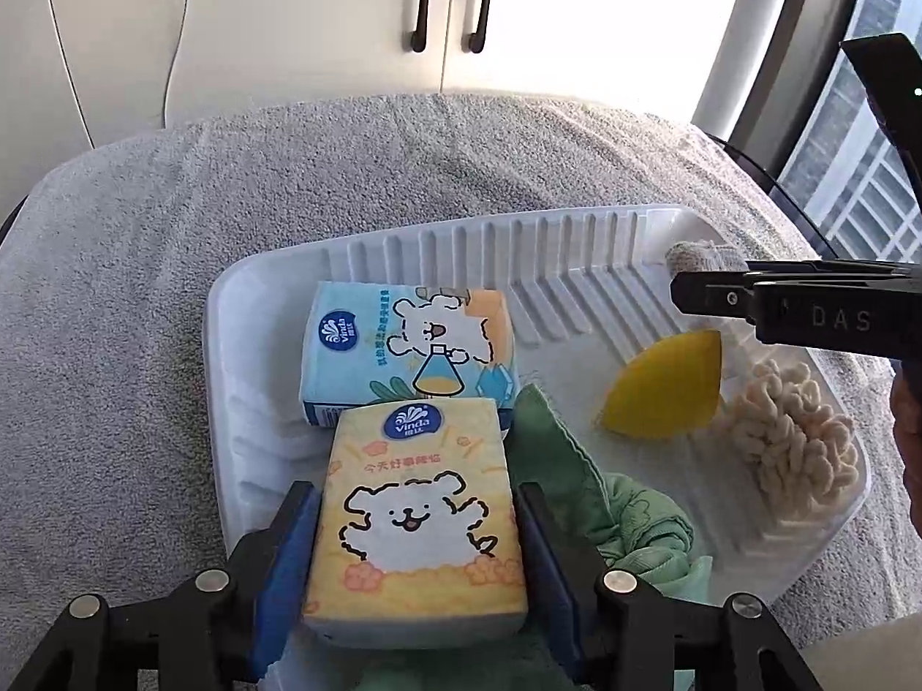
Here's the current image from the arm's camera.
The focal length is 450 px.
Range to the white tray? A rough figure will do. Reply in plain English.
Answer:
The white tray sits about 22cm away.
Identify whichever of the grey towel and the yellow tissue pack at 418,557 lies farther from the camera. Reply in plain English.
Answer:
I'd go with the grey towel.
Verify: width of the yellow tissue pack at 418,557 > 3cm?
Answer:
yes
